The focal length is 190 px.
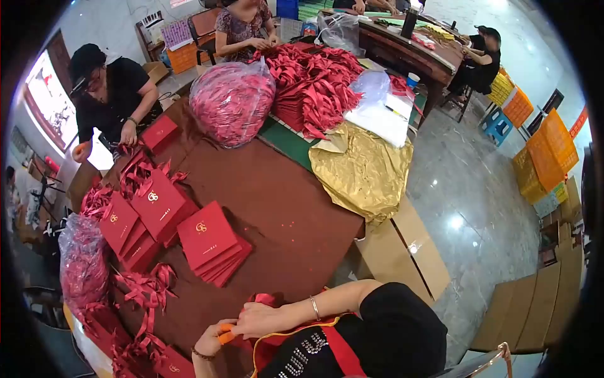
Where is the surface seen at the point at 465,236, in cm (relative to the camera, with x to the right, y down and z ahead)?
(124.2, 33.8, 104.9)

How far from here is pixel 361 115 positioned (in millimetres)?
695

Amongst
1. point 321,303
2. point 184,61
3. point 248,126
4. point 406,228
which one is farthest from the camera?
point 184,61

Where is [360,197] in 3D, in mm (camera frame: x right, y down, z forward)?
(170, 16, 551)

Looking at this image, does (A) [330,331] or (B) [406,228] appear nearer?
(A) [330,331]

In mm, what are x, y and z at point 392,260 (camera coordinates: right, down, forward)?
(384, 295, 724)

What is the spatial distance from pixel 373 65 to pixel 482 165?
5.297ft

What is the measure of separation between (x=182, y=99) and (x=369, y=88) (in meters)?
0.932

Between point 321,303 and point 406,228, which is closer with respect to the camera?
point 321,303

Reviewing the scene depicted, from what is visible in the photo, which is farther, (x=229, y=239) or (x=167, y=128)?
(x=167, y=128)

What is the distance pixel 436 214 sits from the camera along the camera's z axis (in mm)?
1159

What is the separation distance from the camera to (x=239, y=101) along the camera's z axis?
0.547 meters

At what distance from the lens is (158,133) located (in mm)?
592

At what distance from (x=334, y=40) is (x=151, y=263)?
148.6 centimetres

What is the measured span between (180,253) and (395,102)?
40.93 inches

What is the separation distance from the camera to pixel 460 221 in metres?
1.123

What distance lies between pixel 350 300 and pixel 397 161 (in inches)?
19.49

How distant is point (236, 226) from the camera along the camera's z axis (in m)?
0.489

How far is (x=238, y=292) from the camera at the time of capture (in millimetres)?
418

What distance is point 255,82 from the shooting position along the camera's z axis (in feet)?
1.779

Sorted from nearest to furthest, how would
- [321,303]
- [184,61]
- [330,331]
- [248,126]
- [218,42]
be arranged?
1. [330,331]
2. [321,303]
3. [248,126]
4. [218,42]
5. [184,61]

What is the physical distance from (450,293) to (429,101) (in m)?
1.273

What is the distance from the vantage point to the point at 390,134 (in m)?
0.679
